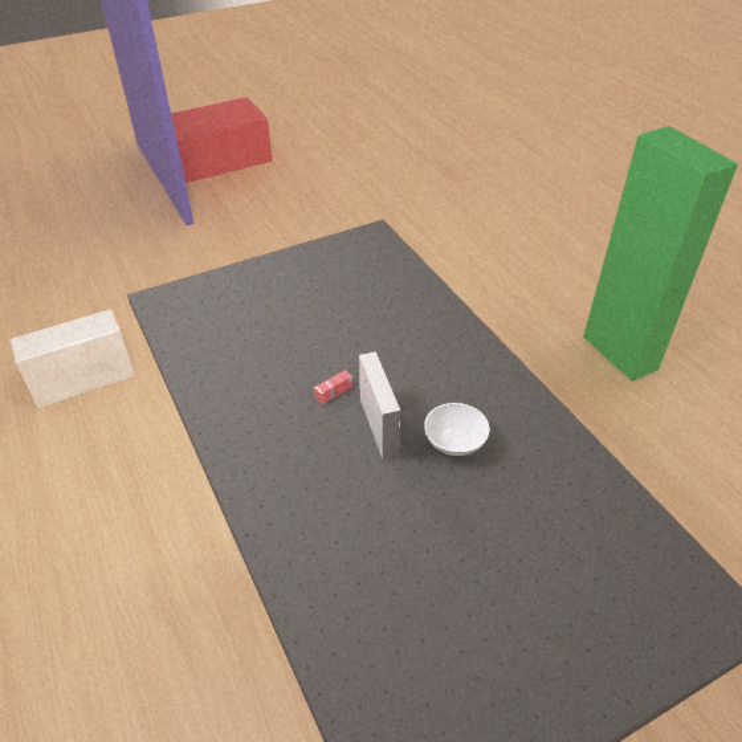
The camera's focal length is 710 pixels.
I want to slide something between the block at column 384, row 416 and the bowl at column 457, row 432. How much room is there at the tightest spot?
4 centimeters.
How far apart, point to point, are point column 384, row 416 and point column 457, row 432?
16 centimeters.
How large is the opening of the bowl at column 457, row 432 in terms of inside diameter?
10 centimeters.
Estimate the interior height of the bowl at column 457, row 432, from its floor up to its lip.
3 centimeters.
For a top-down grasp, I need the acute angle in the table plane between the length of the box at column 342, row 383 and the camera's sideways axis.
39 degrees.
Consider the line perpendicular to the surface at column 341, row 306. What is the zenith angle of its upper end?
0 degrees.
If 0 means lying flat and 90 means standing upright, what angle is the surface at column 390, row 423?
90 degrees.
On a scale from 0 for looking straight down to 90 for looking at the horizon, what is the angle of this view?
45 degrees.
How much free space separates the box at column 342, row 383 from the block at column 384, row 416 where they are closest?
3 centimeters.
